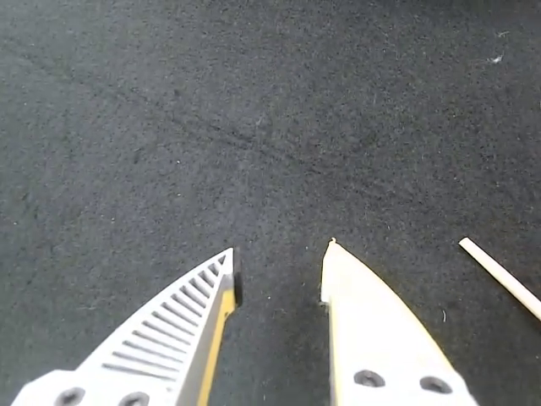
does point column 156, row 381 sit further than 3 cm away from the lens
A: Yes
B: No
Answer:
A
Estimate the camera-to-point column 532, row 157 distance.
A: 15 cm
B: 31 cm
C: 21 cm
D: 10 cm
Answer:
C
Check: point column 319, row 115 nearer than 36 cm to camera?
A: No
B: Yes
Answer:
B
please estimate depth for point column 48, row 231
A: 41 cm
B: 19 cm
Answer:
B
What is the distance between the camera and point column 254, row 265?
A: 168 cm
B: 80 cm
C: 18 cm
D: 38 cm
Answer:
C
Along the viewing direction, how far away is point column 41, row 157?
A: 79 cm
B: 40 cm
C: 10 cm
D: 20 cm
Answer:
D
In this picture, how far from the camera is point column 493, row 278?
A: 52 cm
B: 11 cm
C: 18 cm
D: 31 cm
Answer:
C
